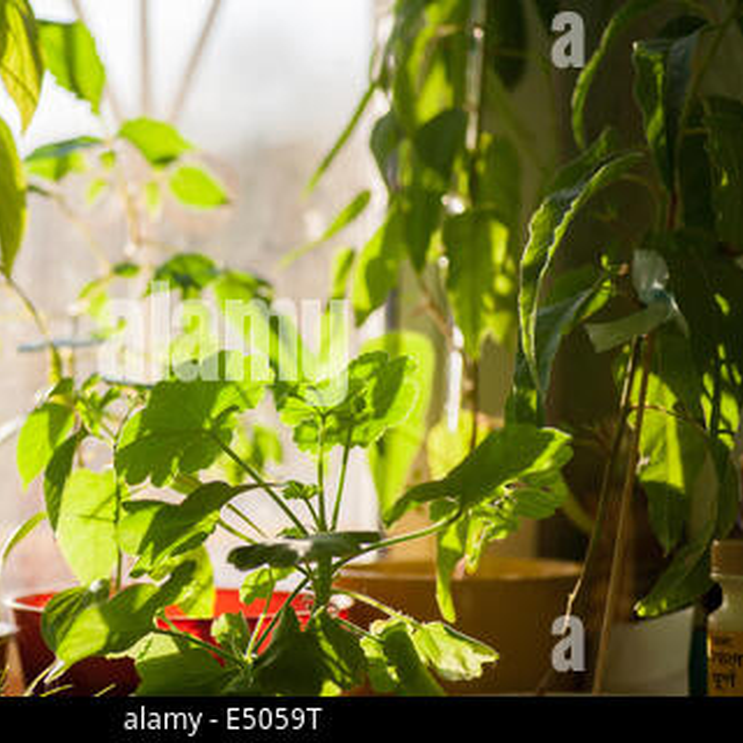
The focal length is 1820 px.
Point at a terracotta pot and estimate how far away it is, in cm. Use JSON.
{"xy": [124, 667], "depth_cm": 98.1}
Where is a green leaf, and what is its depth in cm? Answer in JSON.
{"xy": [556, 235], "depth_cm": 85.6}
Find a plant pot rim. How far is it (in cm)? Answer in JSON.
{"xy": [481, 576], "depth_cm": 124.5}
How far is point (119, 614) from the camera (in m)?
0.83
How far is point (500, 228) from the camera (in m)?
1.22
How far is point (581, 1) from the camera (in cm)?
132.8
